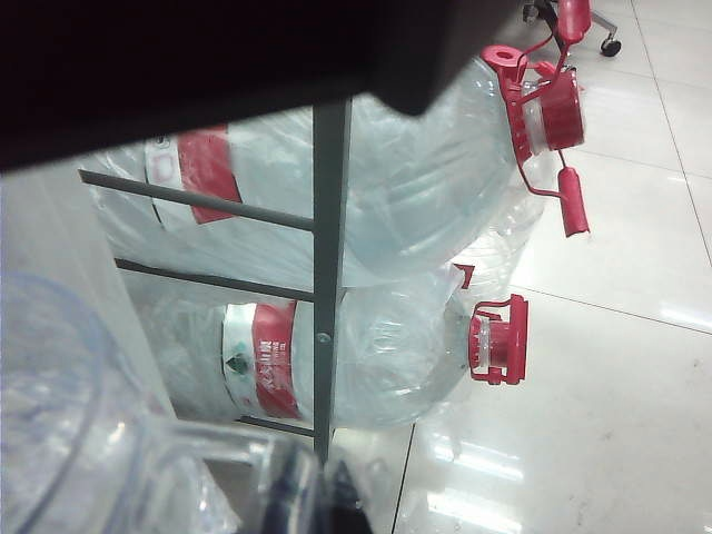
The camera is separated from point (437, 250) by 44 centimeters.
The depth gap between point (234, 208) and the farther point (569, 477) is 42 centimeters.
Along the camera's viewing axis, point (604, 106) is 159 centimeters out.
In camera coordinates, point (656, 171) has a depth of 138 centimeters.
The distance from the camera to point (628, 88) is 168 centimeters.
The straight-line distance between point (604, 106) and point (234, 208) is 155 centimeters.
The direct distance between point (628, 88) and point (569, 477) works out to 139 centimeters.
